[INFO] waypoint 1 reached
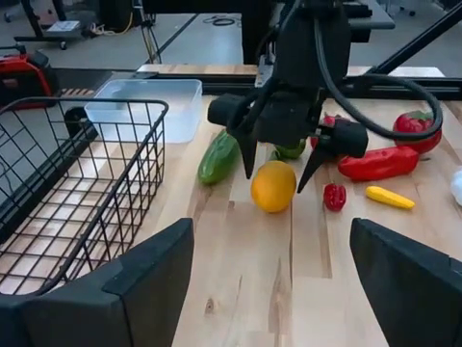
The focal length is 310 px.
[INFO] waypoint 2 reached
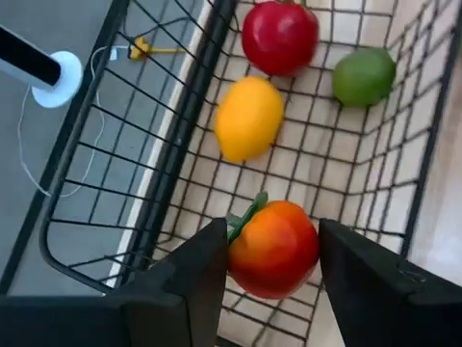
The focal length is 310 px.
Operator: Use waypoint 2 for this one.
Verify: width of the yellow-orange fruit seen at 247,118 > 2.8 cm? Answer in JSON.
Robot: {"result": true}
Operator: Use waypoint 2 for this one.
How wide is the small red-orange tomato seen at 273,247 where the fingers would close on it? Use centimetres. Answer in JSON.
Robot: {"result_cm": 2.8}
